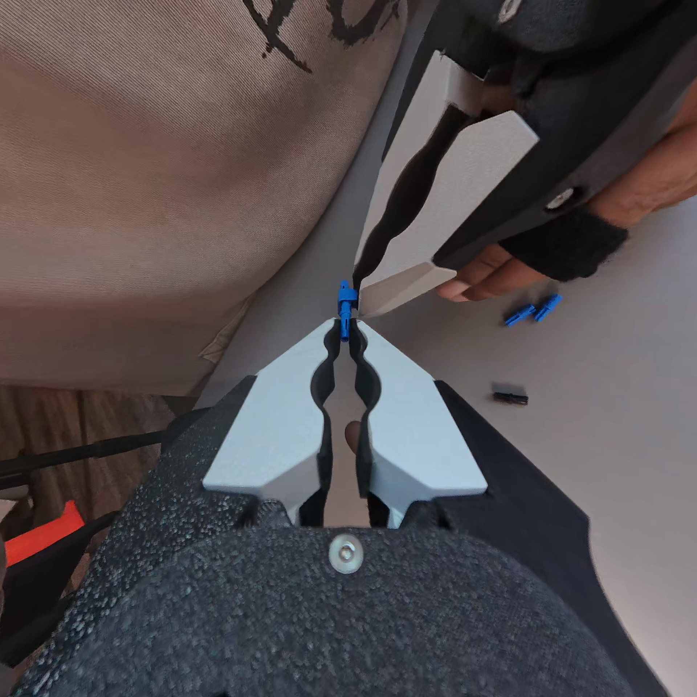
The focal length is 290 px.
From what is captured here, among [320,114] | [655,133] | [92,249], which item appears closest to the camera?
[655,133]

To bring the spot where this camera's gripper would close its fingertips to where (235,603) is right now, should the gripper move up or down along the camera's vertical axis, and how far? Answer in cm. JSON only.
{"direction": "down", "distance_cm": 5.3}

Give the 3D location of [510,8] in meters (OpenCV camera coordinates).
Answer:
(0.041, -0.085, 0.073)

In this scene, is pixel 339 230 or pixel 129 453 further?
pixel 129 453

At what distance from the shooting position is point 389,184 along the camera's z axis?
12.3cm

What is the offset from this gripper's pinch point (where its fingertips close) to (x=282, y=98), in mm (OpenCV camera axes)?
(-39, -132, 18)

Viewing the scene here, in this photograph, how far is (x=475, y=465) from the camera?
0.224ft

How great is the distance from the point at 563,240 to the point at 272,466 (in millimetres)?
106

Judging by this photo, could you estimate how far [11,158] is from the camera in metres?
0.125

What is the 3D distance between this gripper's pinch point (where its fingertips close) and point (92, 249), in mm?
144

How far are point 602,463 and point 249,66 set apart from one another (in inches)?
10.52

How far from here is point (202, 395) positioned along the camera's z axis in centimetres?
29.2

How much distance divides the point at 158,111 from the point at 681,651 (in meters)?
0.338

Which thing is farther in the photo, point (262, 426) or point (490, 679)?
point (262, 426)

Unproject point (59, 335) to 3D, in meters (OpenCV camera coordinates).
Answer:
(-0.169, -0.008, 0.172)

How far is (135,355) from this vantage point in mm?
215

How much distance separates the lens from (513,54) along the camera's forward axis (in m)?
0.087

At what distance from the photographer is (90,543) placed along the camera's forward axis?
167.6 cm

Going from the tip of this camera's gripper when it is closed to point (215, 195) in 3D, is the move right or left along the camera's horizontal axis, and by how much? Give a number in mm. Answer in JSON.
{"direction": "left", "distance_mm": 83}

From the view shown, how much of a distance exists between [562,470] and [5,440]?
14.033ft

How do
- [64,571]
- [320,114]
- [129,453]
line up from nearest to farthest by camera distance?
[320,114], [64,571], [129,453]

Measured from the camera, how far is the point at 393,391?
0.090 metres

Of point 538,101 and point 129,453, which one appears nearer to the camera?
point 538,101

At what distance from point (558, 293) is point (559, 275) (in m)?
0.068

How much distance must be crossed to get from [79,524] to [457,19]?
2840 millimetres

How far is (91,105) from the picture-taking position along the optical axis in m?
0.128

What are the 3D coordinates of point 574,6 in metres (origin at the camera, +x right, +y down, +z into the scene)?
(0.047, -0.071, 0.061)
